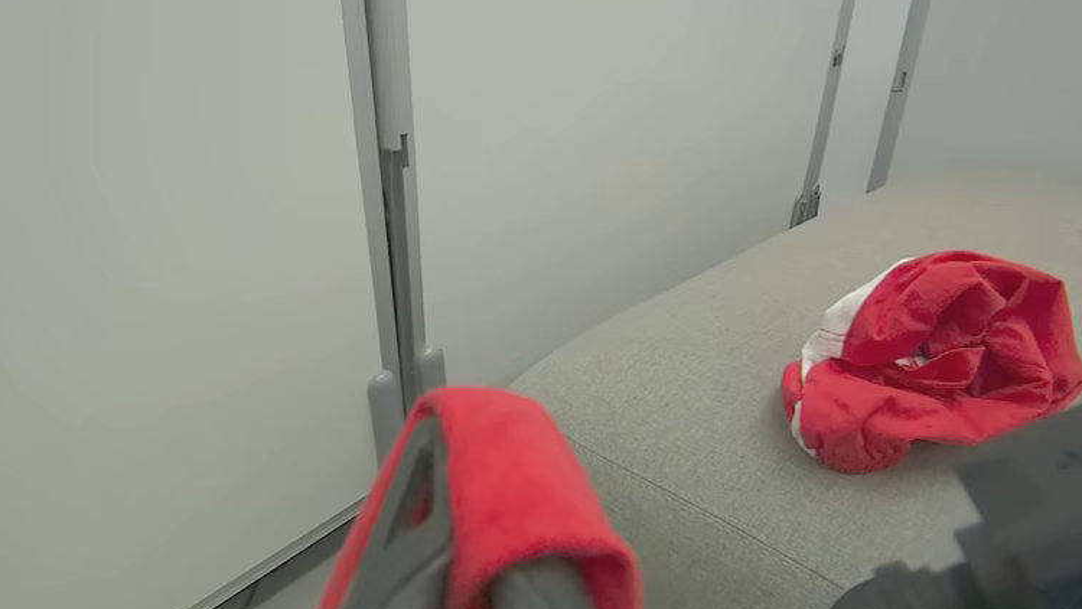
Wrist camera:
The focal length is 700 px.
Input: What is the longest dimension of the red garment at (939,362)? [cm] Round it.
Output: Probably 19cm.
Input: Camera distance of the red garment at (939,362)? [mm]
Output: 447mm.
